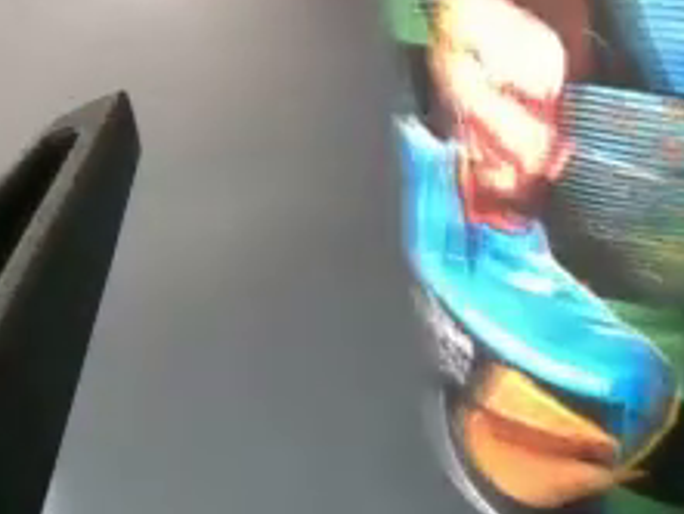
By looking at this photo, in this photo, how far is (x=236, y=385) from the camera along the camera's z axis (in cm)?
22.7

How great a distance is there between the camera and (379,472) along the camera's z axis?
209mm

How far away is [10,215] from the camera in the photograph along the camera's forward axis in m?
0.105

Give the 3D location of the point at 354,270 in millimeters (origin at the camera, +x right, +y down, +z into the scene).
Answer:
(3, 3, 233)

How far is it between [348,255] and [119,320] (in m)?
0.055

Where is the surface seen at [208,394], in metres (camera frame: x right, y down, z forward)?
(-0.028, 0.029, 0.227)

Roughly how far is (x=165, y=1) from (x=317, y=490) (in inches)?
6.41

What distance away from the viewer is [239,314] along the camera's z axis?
236 millimetres

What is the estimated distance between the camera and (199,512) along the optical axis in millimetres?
211

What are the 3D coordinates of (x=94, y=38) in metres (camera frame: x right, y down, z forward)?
(-0.072, -0.064, 0.301)

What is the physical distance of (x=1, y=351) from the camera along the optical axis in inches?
3.59

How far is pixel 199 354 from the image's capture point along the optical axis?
0.233m

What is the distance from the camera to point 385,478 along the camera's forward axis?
8.19 inches

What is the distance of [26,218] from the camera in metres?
0.106
